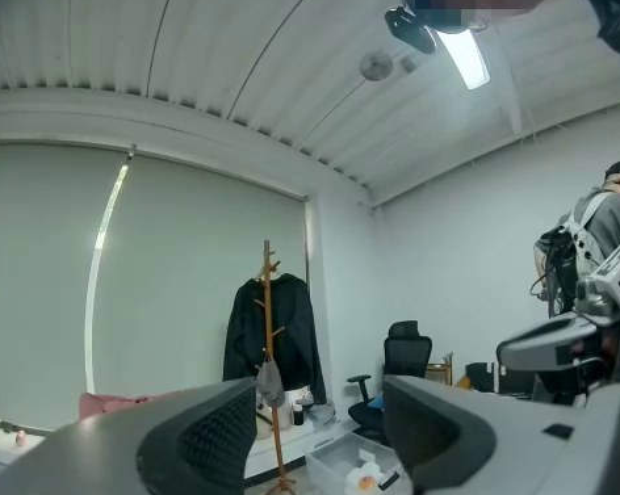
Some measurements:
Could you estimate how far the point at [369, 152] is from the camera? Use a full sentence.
Seen from the camera, the point at [369, 152] lies at a depth of 219.8 cm.
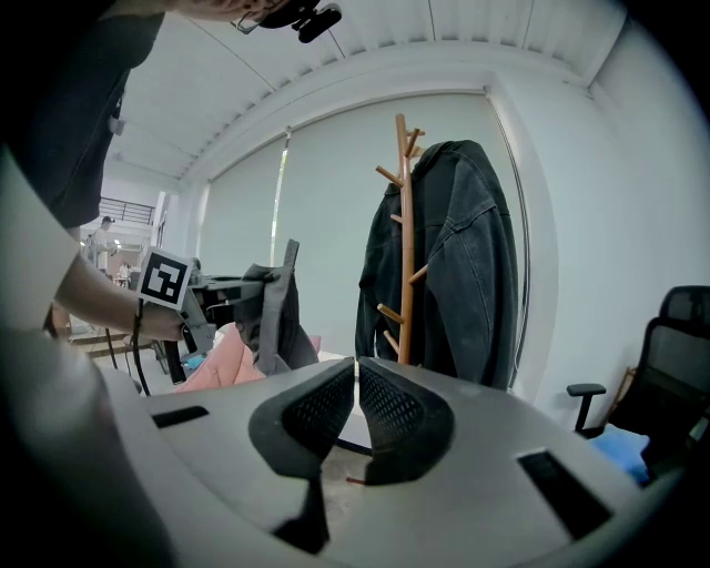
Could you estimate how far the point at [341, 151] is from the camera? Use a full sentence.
Seen from the camera, the point at [341, 151] lies at a depth of 114.2 cm.
